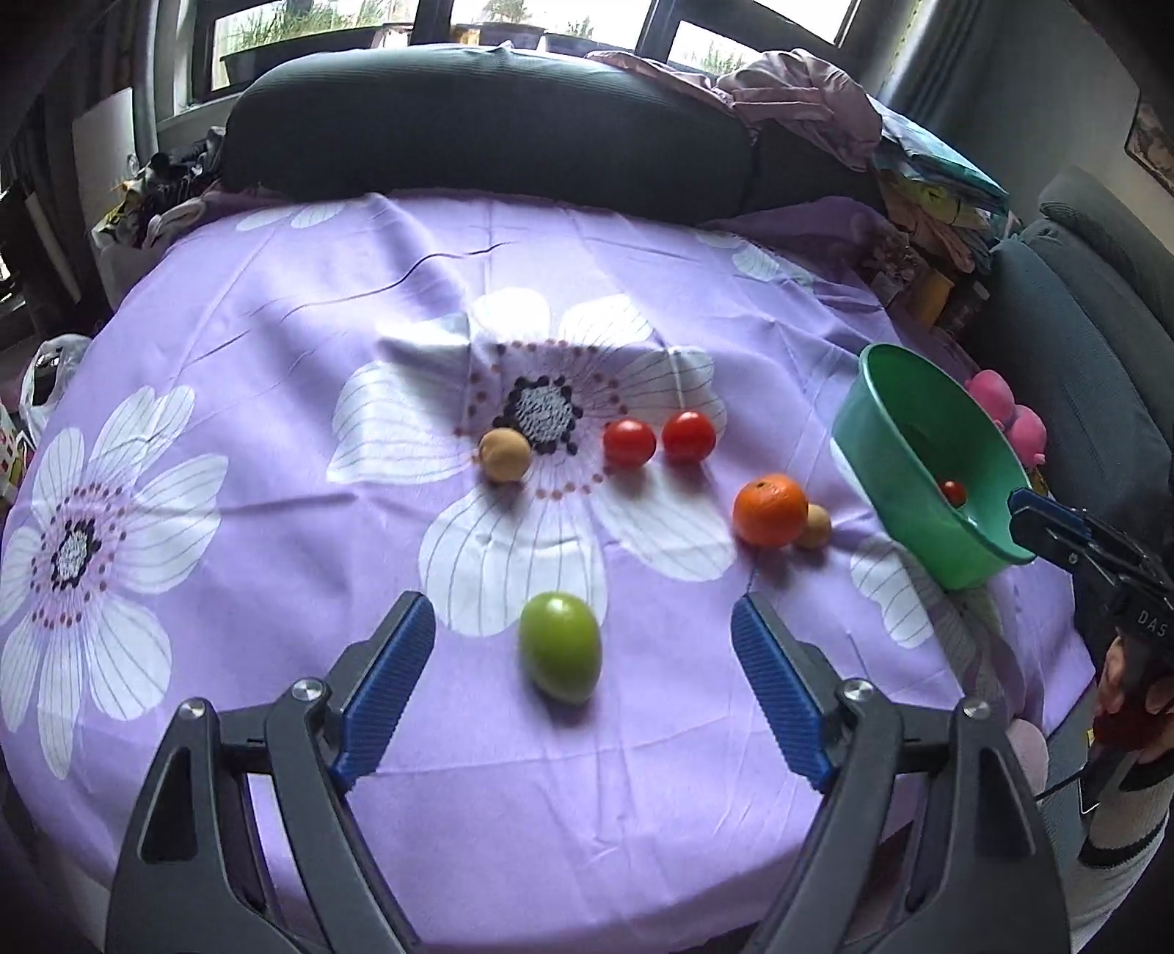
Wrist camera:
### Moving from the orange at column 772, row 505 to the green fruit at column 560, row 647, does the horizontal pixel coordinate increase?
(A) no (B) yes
(A) no

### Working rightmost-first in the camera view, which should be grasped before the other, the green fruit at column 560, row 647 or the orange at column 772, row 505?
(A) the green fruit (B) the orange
(B) the orange

